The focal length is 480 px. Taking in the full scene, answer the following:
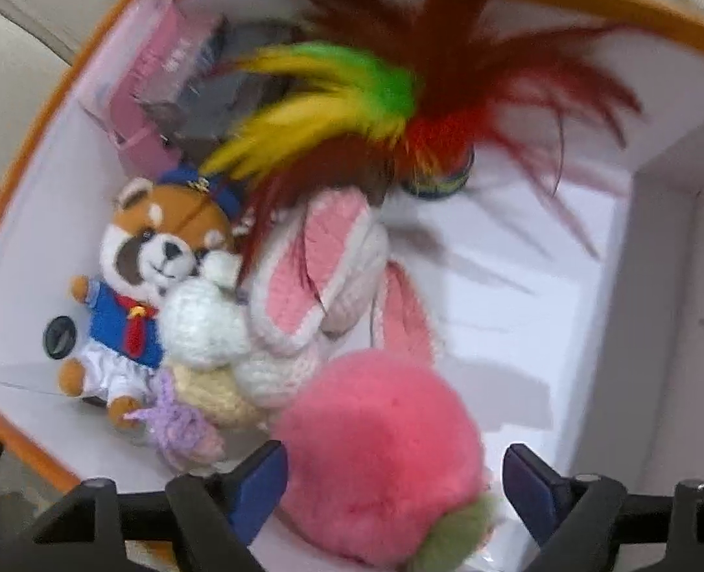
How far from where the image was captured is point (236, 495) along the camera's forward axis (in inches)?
3.62

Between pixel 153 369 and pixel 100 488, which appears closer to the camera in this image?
pixel 100 488

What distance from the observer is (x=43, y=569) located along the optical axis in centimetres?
5.2

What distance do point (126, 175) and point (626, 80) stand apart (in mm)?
234

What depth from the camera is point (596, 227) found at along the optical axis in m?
0.211

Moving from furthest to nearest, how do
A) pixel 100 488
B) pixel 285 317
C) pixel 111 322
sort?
pixel 111 322 → pixel 285 317 → pixel 100 488

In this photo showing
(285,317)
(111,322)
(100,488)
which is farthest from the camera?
(111,322)

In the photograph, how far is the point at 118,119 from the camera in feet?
0.680

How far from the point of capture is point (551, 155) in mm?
222

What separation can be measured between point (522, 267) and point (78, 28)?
40.0cm

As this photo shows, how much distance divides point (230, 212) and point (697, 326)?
21.3 cm

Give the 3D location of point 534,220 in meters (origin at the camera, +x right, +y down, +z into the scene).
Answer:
(0.085, -0.032, 0.219)

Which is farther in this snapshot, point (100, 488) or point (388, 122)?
point (388, 122)

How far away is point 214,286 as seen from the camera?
0.584ft

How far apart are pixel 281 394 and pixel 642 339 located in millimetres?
157

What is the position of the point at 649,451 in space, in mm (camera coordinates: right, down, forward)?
(128, 69, 174)

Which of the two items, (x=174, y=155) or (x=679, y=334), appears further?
(x=174, y=155)

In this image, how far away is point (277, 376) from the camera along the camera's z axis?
0.173m

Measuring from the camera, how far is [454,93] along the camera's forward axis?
0.177m

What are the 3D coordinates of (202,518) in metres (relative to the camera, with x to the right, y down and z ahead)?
(-0.026, 0.038, 0.074)

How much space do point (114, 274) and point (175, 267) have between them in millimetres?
33

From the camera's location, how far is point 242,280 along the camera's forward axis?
176mm

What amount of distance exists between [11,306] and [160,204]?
84mm
